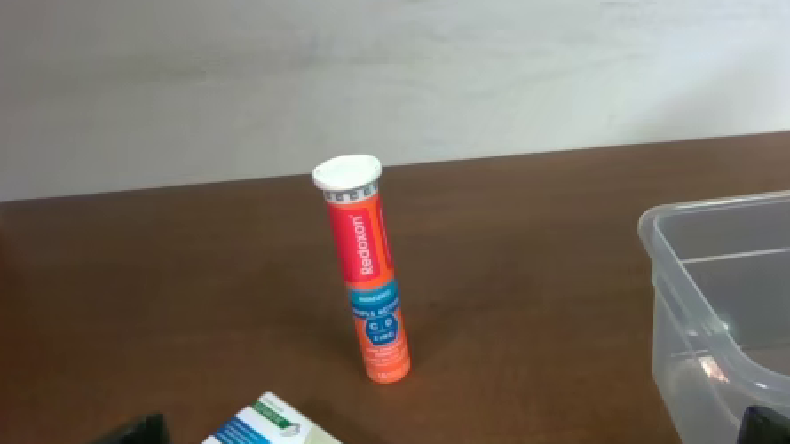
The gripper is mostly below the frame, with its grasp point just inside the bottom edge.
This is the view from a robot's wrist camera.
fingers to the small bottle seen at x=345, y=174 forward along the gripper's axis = 7.6 inches
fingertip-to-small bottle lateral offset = left by 2.1 inches
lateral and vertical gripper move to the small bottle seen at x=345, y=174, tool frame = left by 2.1 inches, down by 0.9 inches
